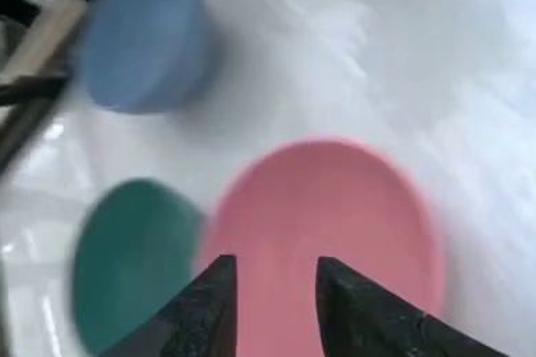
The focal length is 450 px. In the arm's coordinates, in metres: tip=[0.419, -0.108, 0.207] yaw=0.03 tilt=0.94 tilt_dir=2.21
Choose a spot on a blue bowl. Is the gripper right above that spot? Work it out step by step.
Blue bowl: pixel (152, 42)
Where the gripper would land: (472, 329)
Offset right in the image: about -0.239 m
Offset up in the image: about 0.292 m
Image right, in the arm's axes = (cos(yaw), sin(yaw)) = (cos(0.03), sin(0.03)) = (1.000, 0.030)
Image up, in the arm's axes = (-sin(yaw), cos(yaw)) = (-0.030, 1.000)
Move = offset right * image right + offset up * image up = -0.239 * (1.000, 0.030) + 0.292 * (-0.030, 1.000) = (-0.248, 0.285) m
Goal = tip + move = (0.419, -0.108) + (-0.248, 0.285) = (0.171, 0.177) m
Length of the move = sqrt((-0.248)^2 + 0.285^2) = 0.378 m
Lined up (within 0.02 m)? 0.378 >= 0.02, so no
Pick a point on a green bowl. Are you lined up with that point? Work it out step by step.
Green bowl: pixel (136, 245)
Where the gripper would land: (472, 329)
Offset right in the image: about -0.252 m
Offset up in the image: about 0.082 m
Image right, in the arm's axes = (cos(yaw), sin(yaw)) = (cos(0.03), sin(0.03)) = (1.000, 0.030)
Image up, in the arm's axes = (-sin(yaw), cos(yaw)) = (-0.030, 1.000)
Move = offset right * image right + offset up * image up = -0.252 * (1.000, 0.030) + 0.082 * (-0.030, 1.000) = (-0.254, 0.074) m
Goal = tip + move = (0.419, -0.108) + (-0.254, 0.074) = (0.165, -0.034) m
Length of the move = sqrt((-0.254)^2 + 0.074^2) = 0.265 m
Lined up (within 0.02 m)? 0.265 >= 0.02, so no
